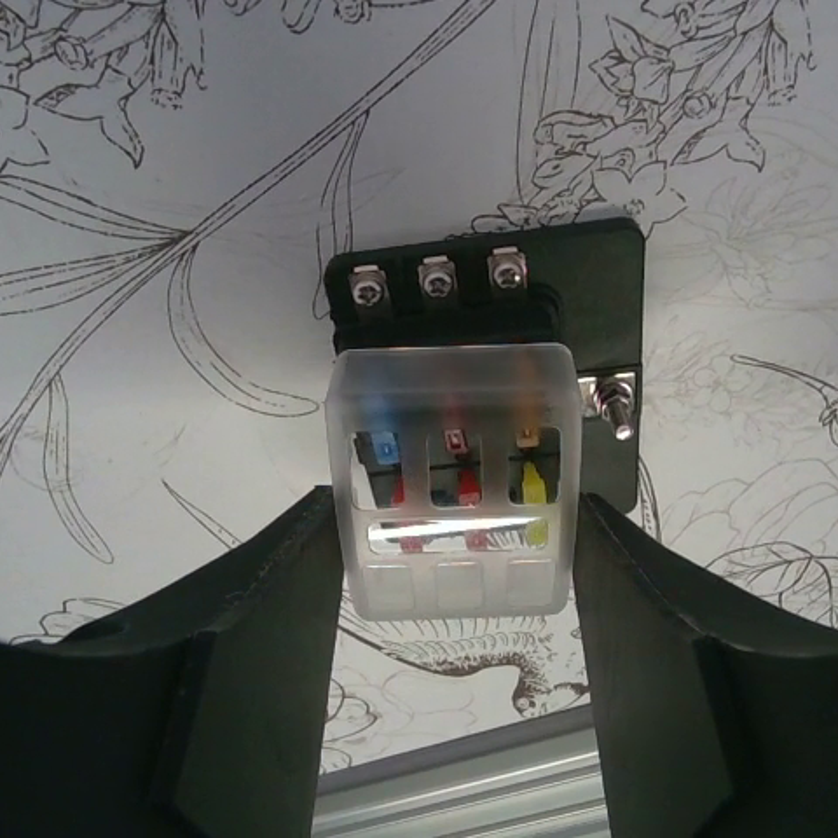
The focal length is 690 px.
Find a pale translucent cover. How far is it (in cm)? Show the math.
Position in the image: (493, 557)
Edges: (451, 348), (460, 617)
Span in the image = sqrt((460 - 451)^2 + (617 - 348)^2) = 269 px
Physical span: about 5.9 cm
Distance from the camera = focal length * physical span / span in the image = 690 * 5.9 / 269 = 15.1 cm
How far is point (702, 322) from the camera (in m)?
0.165
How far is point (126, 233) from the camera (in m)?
0.146
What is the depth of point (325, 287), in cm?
14.9
